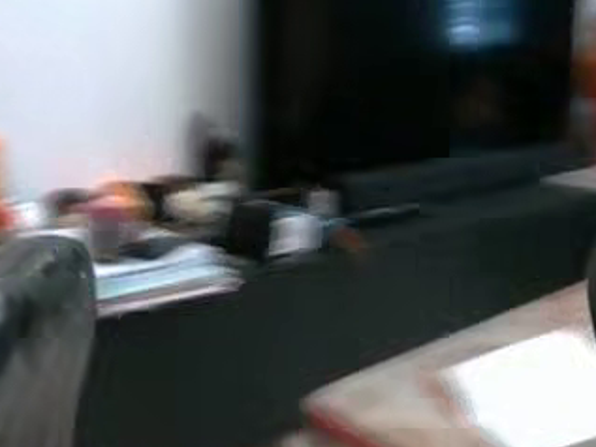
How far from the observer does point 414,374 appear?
49.1 cm

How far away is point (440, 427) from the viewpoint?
0.426 meters

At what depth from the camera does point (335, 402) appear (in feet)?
1.501

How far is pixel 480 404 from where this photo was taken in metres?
0.434

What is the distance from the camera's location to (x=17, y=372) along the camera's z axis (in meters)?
0.065
